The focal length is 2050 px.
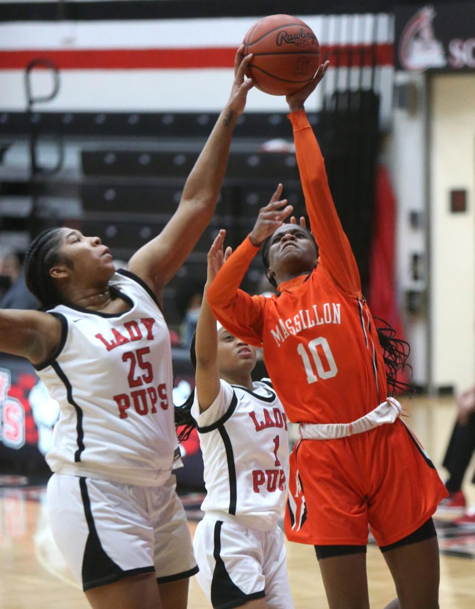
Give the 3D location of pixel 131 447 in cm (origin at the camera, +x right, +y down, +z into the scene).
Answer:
(-31, 42, 598)

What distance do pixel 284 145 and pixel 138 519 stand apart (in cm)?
1847

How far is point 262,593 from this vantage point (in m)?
7.02

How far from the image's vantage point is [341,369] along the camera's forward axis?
21.9 feet

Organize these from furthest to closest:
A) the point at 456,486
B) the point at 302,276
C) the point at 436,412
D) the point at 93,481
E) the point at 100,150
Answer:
1. the point at 100,150
2. the point at 436,412
3. the point at 456,486
4. the point at 302,276
5. the point at 93,481

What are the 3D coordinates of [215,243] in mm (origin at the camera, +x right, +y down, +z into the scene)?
(-74, -204, 6883)

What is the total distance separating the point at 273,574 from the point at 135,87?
20063 mm

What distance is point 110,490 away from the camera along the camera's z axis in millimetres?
5957

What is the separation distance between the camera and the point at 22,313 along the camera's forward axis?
5.91 meters

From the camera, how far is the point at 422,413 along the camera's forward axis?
73.0ft

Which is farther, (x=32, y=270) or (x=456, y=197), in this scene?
(x=456, y=197)

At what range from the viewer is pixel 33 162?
24719 mm

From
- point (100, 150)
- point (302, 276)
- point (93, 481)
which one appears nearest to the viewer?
point (93, 481)

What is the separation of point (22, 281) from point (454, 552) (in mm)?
6688

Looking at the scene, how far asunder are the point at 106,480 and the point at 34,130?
1940 centimetres

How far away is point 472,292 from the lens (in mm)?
25094

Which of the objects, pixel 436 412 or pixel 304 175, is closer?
pixel 304 175

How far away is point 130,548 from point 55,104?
73.6 ft

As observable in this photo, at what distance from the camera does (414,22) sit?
23.8 metres

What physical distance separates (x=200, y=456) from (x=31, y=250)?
8584mm

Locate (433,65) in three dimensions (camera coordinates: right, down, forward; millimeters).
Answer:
(2289, -2794, 23922)

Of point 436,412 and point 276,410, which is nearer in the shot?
point 276,410

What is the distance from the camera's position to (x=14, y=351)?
5.95m
